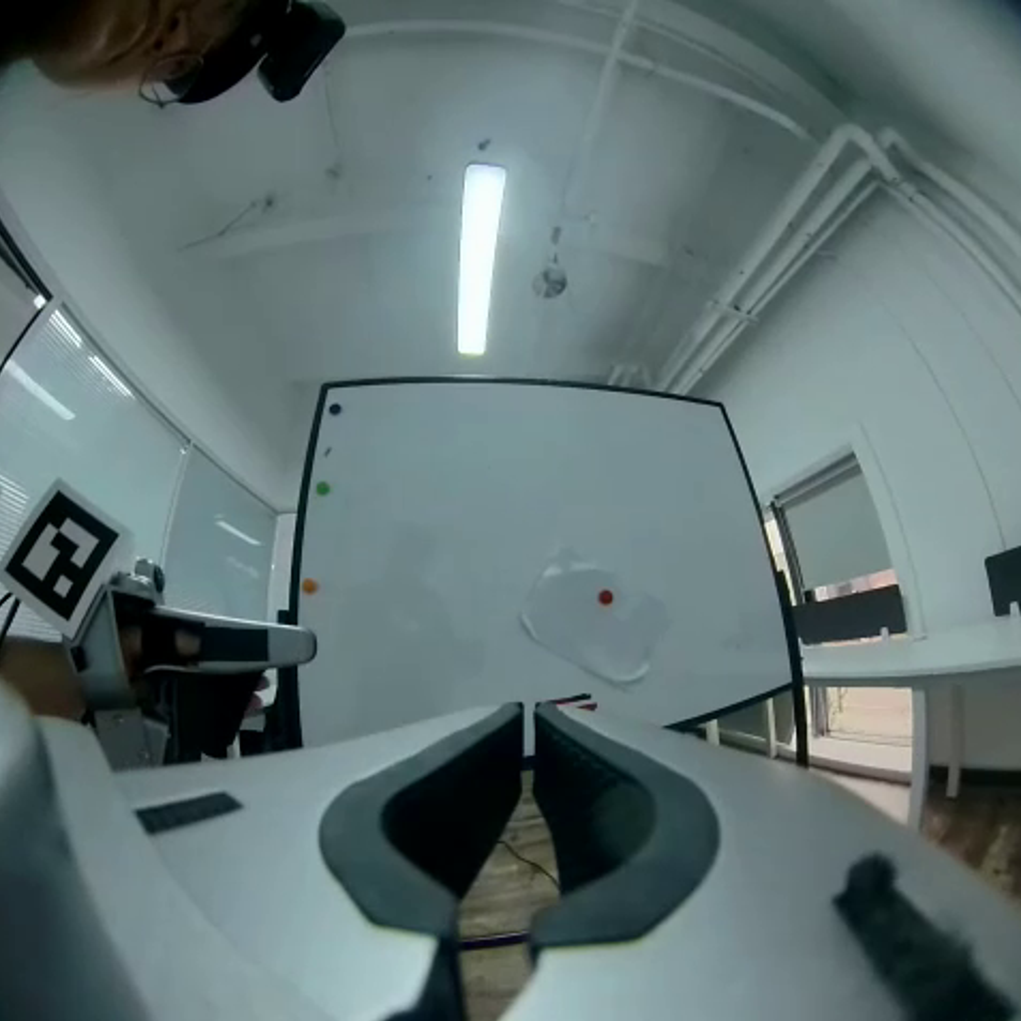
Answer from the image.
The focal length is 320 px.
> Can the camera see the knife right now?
No.
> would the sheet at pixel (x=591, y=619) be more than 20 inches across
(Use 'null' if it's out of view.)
No.
